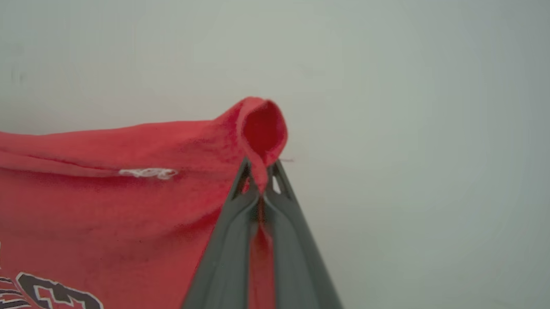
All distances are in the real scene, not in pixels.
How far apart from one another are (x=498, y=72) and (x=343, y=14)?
133 millimetres

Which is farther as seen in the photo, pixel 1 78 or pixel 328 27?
pixel 1 78

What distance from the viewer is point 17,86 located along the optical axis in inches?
9.63

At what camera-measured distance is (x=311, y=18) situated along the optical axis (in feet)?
0.661

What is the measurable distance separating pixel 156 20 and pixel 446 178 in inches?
11.71

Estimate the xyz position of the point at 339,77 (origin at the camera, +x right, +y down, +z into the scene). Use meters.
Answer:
(0.054, -0.065, 0.216)

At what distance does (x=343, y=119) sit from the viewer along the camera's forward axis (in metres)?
0.228

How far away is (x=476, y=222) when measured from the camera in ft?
0.834

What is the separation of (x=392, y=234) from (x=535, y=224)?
13.3 cm

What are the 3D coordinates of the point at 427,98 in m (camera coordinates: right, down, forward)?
(0.127, -0.047, 0.216)

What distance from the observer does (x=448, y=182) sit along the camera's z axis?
0.241m

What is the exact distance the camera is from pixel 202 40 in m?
0.213

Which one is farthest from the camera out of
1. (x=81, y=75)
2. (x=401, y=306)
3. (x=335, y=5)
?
(x=401, y=306)

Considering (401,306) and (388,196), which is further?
(401,306)

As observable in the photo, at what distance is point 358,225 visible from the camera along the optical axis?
0.267 metres

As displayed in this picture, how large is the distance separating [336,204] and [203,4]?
222 mm

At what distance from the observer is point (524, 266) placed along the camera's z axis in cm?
26.8

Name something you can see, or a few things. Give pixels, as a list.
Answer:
- garment (83, 195)
